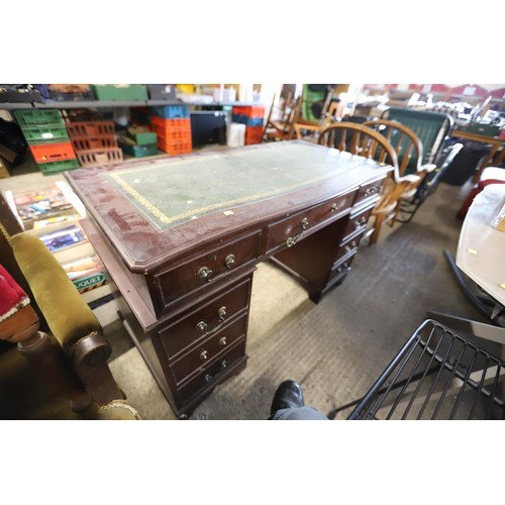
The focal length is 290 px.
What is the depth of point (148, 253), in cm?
99.0
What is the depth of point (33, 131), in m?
2.304
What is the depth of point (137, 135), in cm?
302.2
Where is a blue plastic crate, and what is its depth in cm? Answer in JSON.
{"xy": [171, 111], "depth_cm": 301.6}
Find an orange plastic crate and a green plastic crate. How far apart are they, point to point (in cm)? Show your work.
Orange plastic crate: at (53, 152), depth ≈ 244.4 cm
Green plastic crate: at (119, 92), depth ≈ 259.9 cm
Offset in the image plane ≈ 77.2 cm
Depth offset = 259.9 - 244.4 = 15.5 cm
Total distance = sqrt(offset in the image plane^2 + depth offset^2) = sqrt(77.2^2 + 15.5^2) = 78.7 cm
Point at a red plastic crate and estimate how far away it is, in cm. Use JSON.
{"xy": [90, 129], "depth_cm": 267.5}
